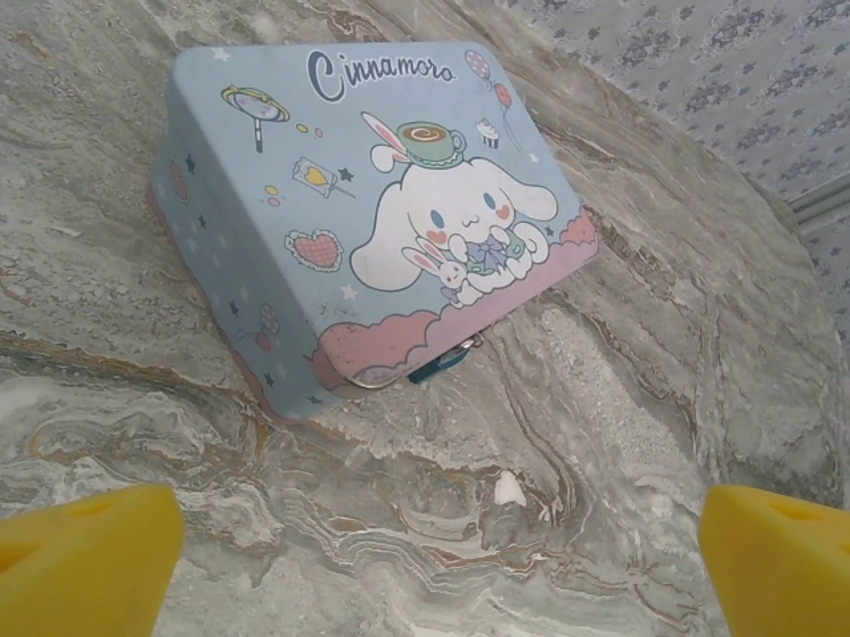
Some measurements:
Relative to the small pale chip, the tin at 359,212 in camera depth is closer.
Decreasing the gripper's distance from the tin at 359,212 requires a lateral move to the left.
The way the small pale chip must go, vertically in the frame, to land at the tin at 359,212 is up.
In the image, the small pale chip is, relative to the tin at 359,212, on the right.
